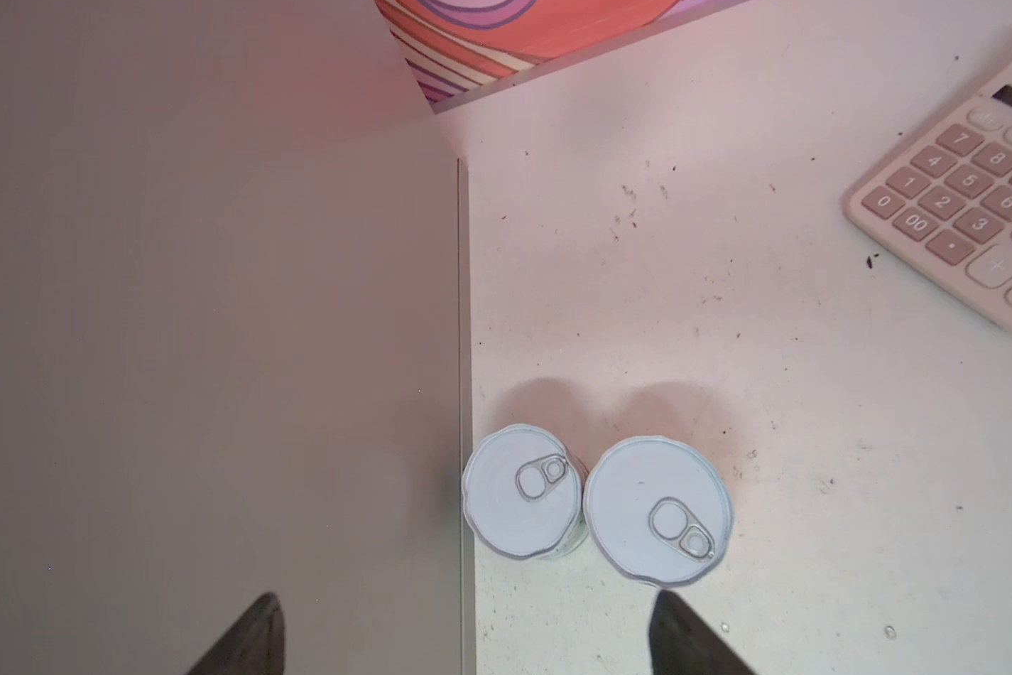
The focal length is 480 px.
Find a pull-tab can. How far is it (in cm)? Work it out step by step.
Pixel: (520, 477)
Endpoints: (462, 492), (582, 491)
Size in the image = sqrt((582 - 462)^2 + (492 - 491)^2) = 120 px
Physical size ≈ 7.4 cm
Distance from the camera = focal length * physical size / size in the image = 480 * 7.4 / 120 = 29.6 cm
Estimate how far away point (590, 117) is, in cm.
43.8
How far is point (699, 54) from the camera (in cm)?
41.5
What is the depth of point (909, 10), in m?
0.36
